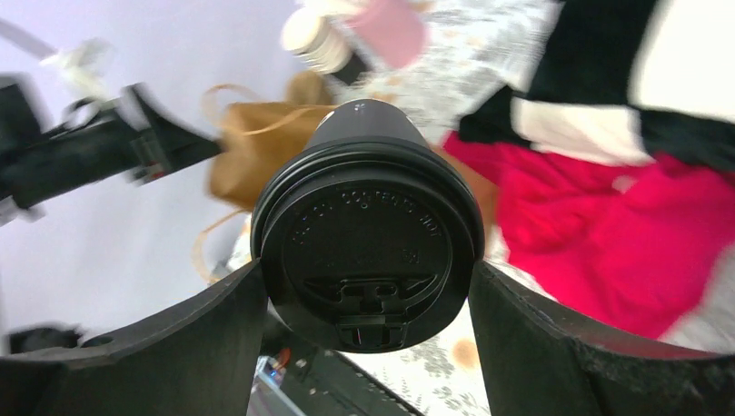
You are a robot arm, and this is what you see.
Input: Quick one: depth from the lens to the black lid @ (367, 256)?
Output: roughly 5.4 in
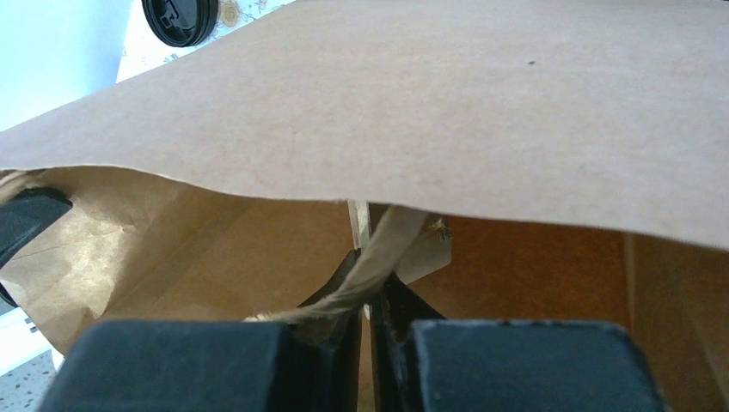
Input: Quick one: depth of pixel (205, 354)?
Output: roughly 1.2 in
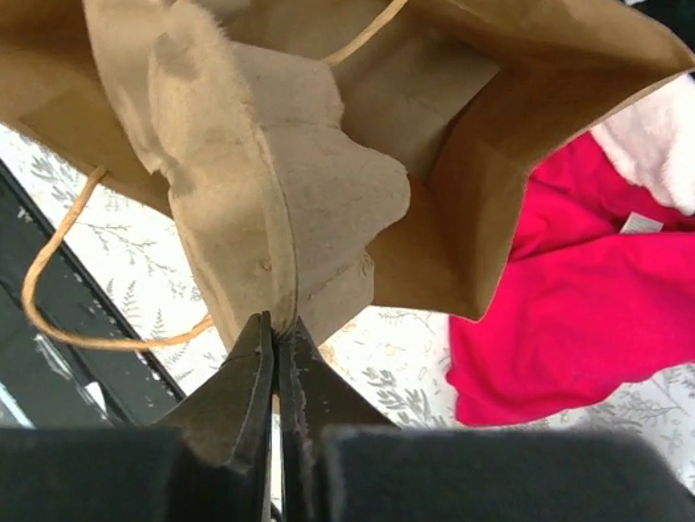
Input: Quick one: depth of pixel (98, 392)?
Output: roughly 19.7 in
